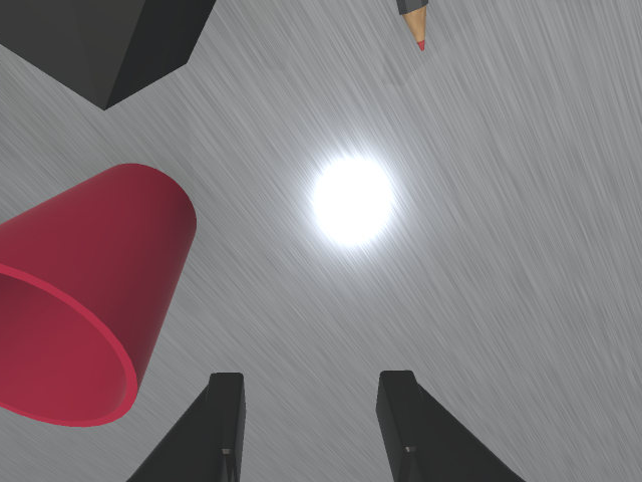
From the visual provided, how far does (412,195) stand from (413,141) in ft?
0.07

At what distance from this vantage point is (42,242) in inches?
3.84

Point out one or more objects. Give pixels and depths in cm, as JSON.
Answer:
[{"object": "cup", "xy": [82, 261], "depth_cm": 10.0}]

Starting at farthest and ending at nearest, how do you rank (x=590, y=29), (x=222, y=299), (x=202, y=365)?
(x=202, y=365) → (x=222, y=299) → (x=590, y=29)

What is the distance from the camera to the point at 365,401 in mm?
224

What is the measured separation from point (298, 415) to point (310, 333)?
67 mm

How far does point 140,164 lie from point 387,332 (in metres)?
0.13

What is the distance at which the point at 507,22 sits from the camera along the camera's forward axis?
0.12m

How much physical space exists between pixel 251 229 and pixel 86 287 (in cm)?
8.0

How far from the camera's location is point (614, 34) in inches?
4.86

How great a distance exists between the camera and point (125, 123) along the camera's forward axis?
14.7cm

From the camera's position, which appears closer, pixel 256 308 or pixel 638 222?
pixel 638 222

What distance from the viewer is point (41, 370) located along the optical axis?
0.426 feet

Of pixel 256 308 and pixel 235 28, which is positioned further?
pixel 256 308

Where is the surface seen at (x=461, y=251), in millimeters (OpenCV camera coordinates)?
(54, 4, 167)

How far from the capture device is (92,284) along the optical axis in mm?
97

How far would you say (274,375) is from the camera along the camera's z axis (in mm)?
219

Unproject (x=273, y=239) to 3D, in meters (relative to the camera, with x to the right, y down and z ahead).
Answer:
(-0.020, -0.001, 0.171)
